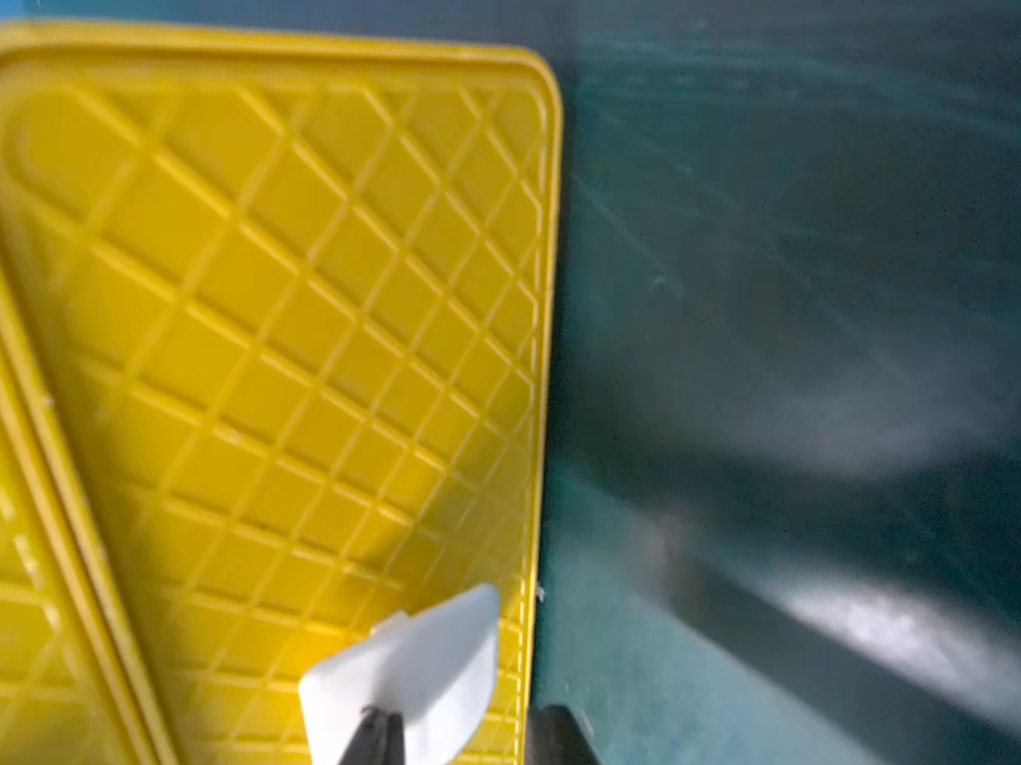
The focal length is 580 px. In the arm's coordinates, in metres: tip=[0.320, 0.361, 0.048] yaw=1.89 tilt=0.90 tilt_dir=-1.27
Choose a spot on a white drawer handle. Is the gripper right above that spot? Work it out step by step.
White drawer handle: pixel (417, 664)
Going straight down, the gripper lands at: (621, 645)
Gap right in the image ≈ -0.010 m
Gap up in the image ≈ 0.016 m, after correcting for the viewing angle (in raw pixels, the point is below the landing spot)
Image right, in the arm's axes = (cos(yaw), sin(yaw)) = (cos(1.89), sin(1.89)) = (-0.314, 0.949)
Image up, in the arm's axes = (-sin(yaw), cos(yaw)) = (-0.949, -0.314)
Move = gap right × image right + gap up × image up = -0.010 × (-0.314, 0.949) + 0.016 × (-0.949, -0.314) = (-0.012, -0.015) m
New position = tip + move = (0.320, 0.361) + (-0.012, -0.015) = (0.308, 0.346) m
Length of the move = √((-0.012)² + (-0.015)²) = 0.019 m
Lined up (within 0.02 m)? 0.019 < 0.02, so yes
